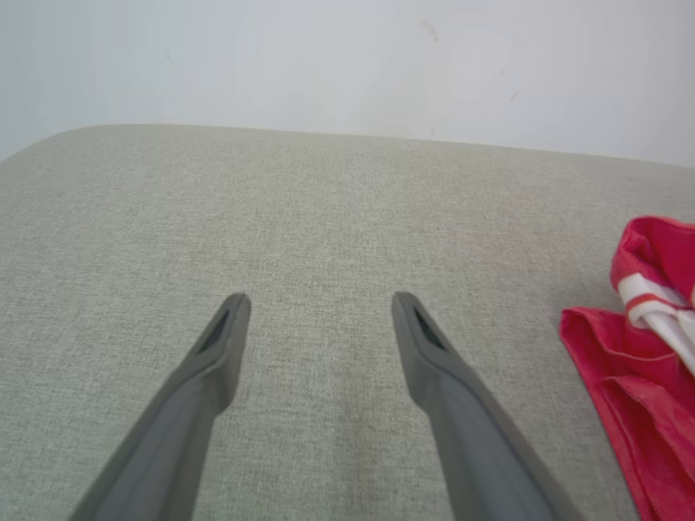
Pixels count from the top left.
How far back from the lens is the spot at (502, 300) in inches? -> 7.9in or so.
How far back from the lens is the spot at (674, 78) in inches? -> 24.5in or so.
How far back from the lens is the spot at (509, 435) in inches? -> 2.6in or so.
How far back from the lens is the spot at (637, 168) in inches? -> 14.9in or so.
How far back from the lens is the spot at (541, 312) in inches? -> 7.8in or so.
